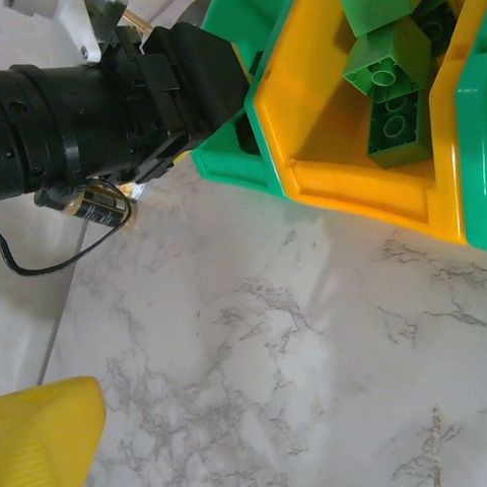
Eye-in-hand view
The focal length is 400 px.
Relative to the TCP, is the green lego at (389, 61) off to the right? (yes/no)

Yes.

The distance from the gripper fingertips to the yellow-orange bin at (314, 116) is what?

19.1 centimeters.

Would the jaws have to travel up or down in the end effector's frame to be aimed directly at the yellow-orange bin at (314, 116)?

Up.

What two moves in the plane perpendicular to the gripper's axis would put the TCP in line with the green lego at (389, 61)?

Right: 4.4 centimeters, then up: 7.3 centimeters.

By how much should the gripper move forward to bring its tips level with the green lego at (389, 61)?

15.1 centimeters.

